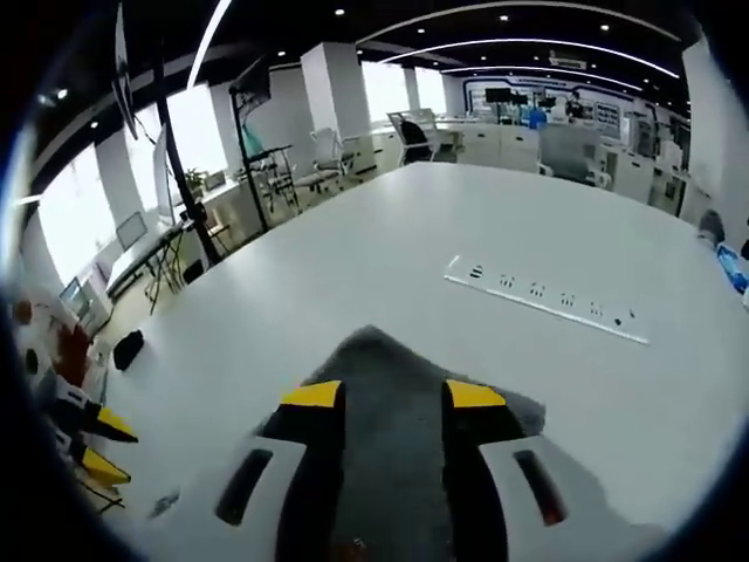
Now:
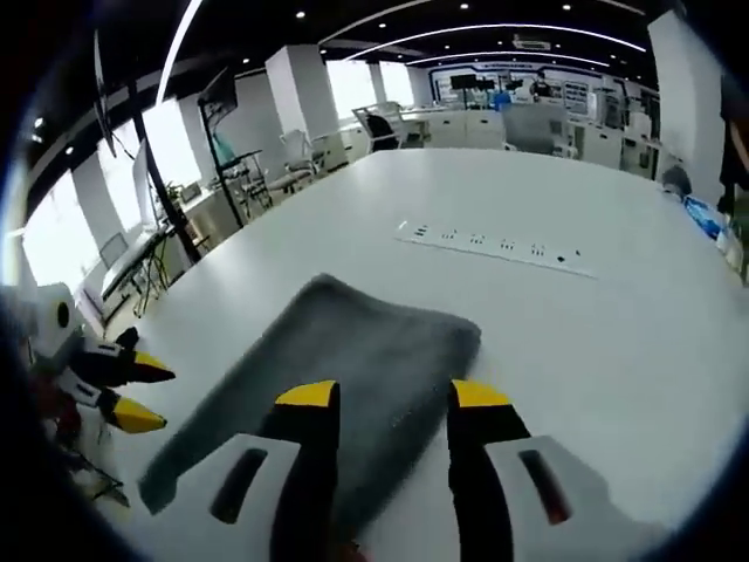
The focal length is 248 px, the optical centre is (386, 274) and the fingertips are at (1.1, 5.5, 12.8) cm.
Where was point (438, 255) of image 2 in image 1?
[489, 303]
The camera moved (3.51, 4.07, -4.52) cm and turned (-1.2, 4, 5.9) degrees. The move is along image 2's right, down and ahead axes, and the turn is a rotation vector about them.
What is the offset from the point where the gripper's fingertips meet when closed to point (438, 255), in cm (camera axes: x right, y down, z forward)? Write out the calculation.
In image 1: (489, 303)
Lens distortion: too large to triangulate
Depth by eye ≈ 30.1 cm
Right of the camera = (x - centre x) × depth / focal length = (438 - 386) × 30.1 / 248 = 6.3 cm
Down from the camera = (y - centre y) × depth / focal length = (255 - 274) × 30.1 / 248 = -2.3 cm
Offset = (right, down, depth) - fingertips = (6.3, -2.3, 30.1) - (1.1, 5.5, 12.8) = (5.2, -7.8, 17.3) cm
Is that point where the fingertips would close? no
